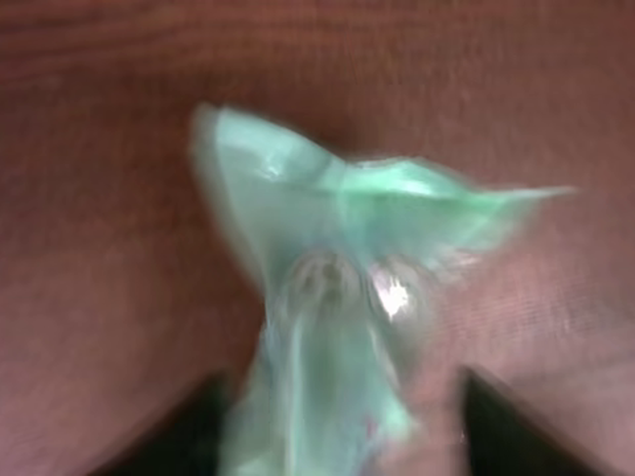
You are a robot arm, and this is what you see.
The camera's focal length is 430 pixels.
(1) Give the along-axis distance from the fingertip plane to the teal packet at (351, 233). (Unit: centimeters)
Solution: 7.0cm
